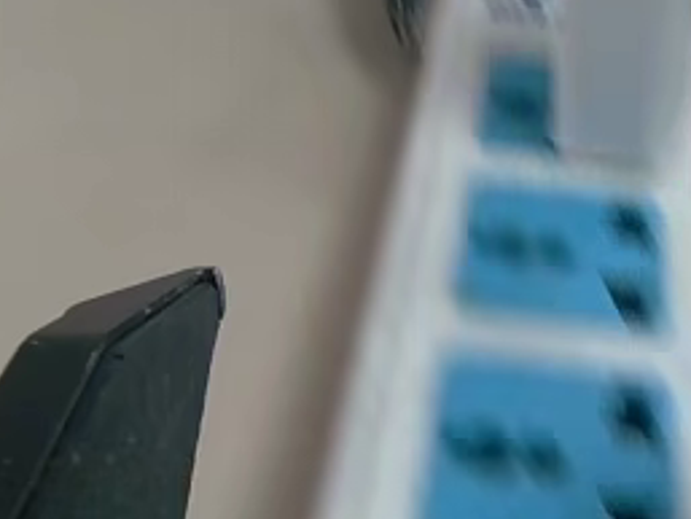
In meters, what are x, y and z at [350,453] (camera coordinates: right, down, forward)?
(0.001, 0.025, 0.138)

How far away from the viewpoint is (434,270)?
16.0 cm

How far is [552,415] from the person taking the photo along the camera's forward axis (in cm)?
14.0

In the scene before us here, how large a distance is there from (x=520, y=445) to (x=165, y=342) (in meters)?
0.061

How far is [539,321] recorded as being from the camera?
15.2 cm

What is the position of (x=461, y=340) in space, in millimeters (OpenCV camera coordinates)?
(17, 11, 150)

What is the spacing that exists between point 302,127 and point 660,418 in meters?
0.130

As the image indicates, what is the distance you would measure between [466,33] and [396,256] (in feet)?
0.205

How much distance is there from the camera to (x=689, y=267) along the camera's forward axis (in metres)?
0.160

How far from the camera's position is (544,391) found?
14.3 centimetres

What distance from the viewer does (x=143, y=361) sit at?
0.086m

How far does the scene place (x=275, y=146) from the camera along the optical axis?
0.241m

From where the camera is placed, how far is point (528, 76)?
0.195 metres

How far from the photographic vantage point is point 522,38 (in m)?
0.204

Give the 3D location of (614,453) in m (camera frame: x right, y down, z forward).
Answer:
(0.035, 0.025, 0.135)

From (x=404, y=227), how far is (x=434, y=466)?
1.80 inches
